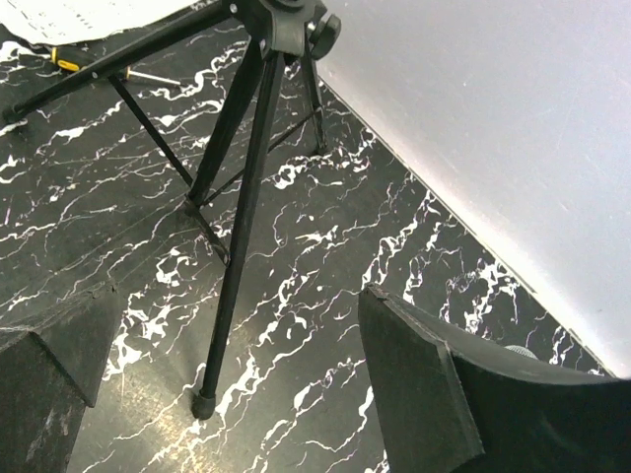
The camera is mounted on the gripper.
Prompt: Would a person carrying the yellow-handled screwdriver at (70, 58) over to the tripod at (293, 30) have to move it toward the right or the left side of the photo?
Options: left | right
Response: right

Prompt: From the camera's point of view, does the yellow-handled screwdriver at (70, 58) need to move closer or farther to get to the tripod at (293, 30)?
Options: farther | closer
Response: closer

